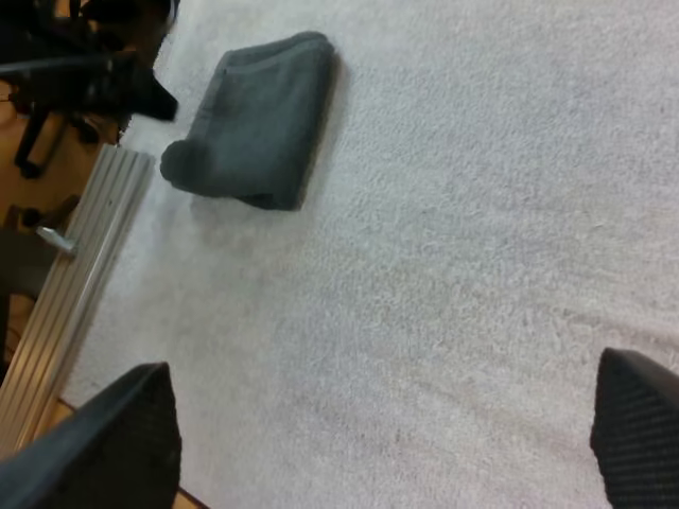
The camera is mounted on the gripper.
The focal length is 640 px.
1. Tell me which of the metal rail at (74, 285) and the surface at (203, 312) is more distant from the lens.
Checking the metal rail at (74, 285) against the surface at (203, 312), the farther from the camera turns out to be the metal rail at (74, 285).
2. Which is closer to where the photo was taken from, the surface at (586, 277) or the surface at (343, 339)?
Out of the surface at (586, 277) and the surface at (343, 339), closest to the camera is the surface at (586, 277).
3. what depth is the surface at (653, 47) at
The camera is separated from the surface at (653, 47) by 0.391 m.
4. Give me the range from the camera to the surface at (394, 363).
The surface at (394, 363) has a depth from the camera of 0.430 m.
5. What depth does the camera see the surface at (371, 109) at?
In this image, the depth of the surface at (371, 109) is roughly 0.509 m.
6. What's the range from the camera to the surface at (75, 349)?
Measured from the camera, the surface at (75, 349) is 0.645 m away.
